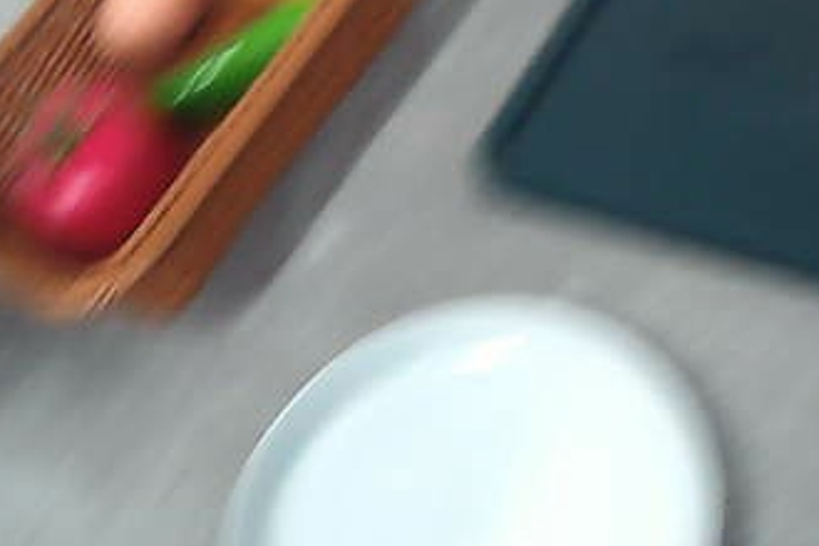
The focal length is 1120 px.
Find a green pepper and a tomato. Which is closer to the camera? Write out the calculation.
Green pepper: pixel (209, 85), depth: about 55.6 cm
Tomato: pixel (100, 160), depth: about 49.8 cm
Compare the depths: 49.8 < 55.6
Closer: tomato
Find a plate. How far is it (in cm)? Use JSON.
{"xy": [490, 482], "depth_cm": 42.4}
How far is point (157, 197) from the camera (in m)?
0.514
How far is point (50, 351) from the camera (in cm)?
55.9
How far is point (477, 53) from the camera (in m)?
0.541
